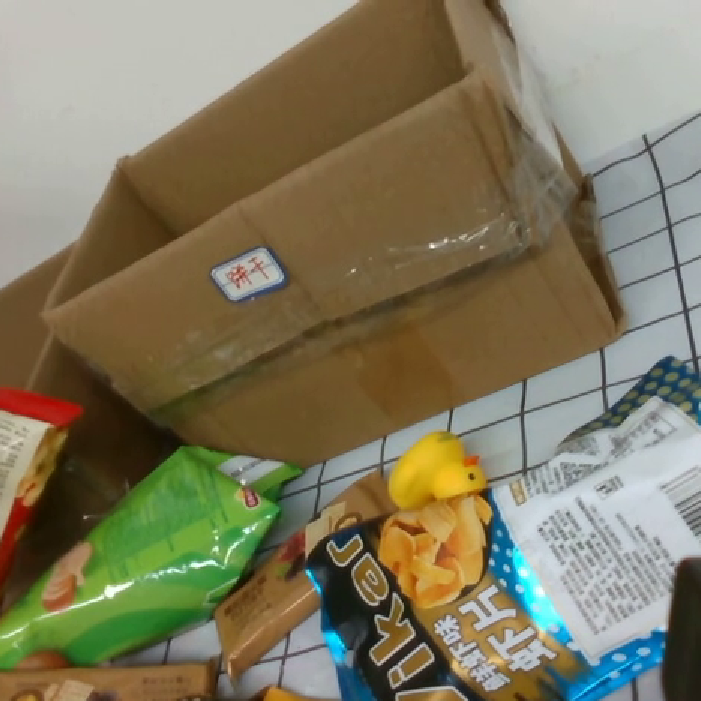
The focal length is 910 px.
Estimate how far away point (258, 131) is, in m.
0.608
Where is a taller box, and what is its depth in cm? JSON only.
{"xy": [352, 233], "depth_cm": 45.5}
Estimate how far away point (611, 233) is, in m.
0.587
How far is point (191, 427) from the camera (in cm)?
57.5
